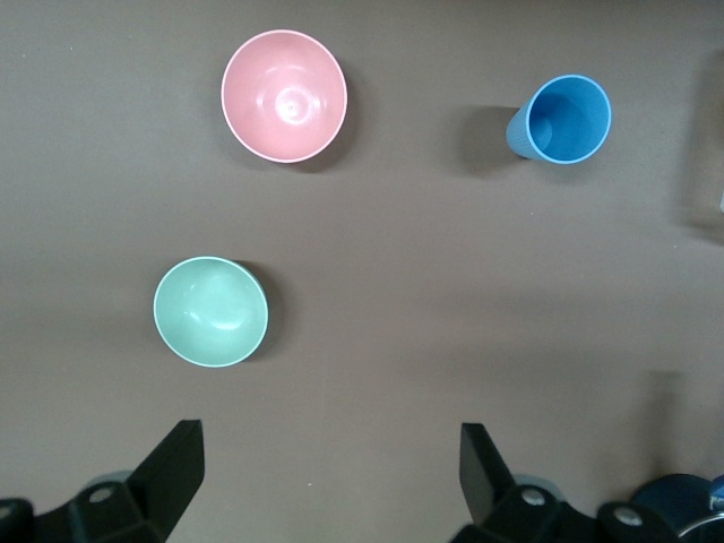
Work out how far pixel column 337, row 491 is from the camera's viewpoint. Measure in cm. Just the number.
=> 61.5
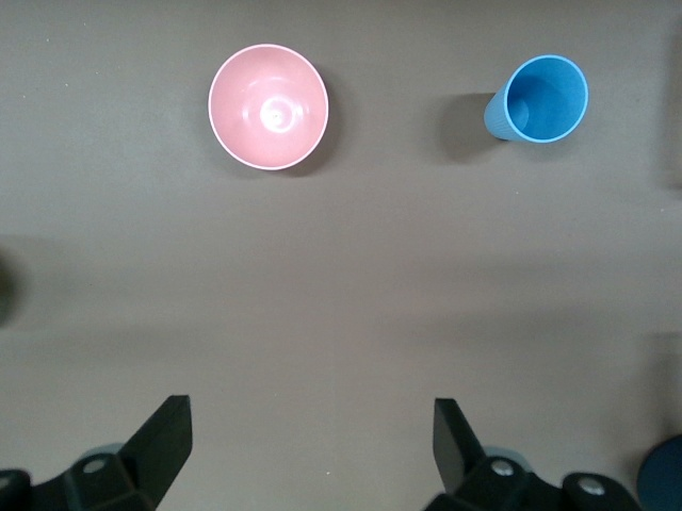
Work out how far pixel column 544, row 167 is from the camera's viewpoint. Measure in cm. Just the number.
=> 51.6
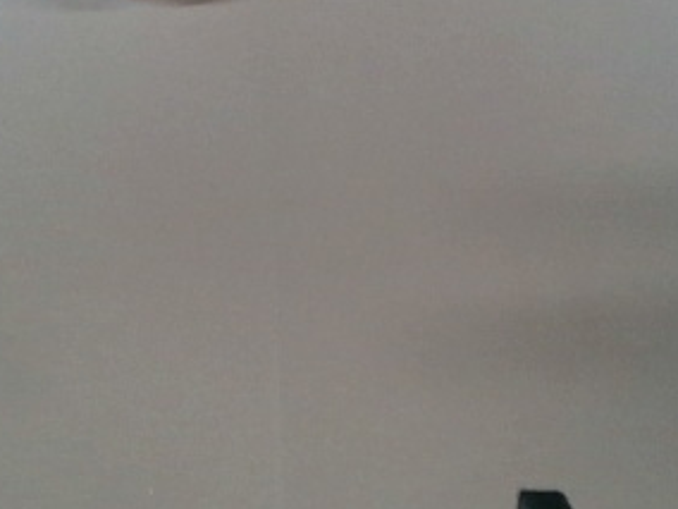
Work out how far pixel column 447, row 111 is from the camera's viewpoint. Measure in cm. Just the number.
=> 53.1
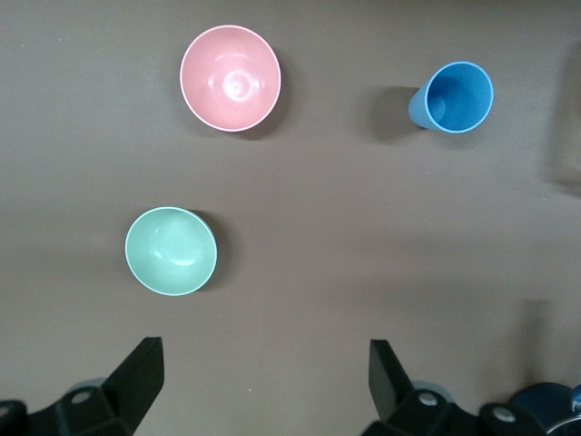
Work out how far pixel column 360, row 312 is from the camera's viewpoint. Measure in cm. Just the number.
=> 58.2
